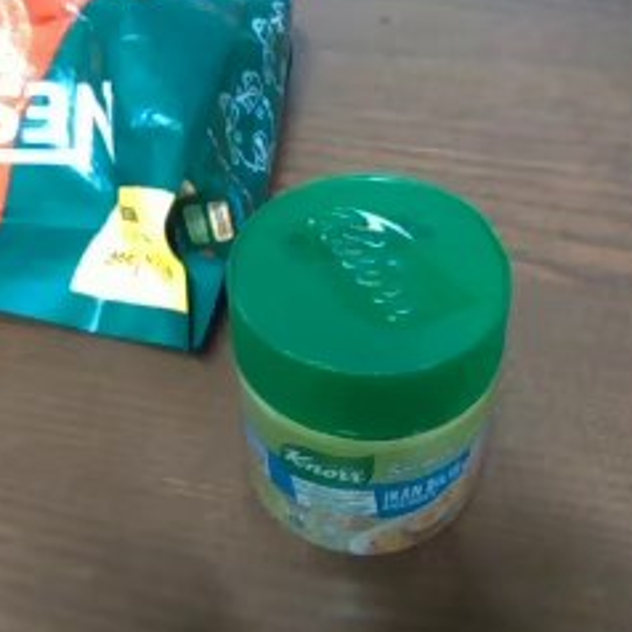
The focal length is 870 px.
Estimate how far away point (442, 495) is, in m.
0.220
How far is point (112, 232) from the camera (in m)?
0.288
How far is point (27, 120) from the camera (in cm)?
29.0
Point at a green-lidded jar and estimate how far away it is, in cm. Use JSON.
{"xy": [370, 258], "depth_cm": 20.0}
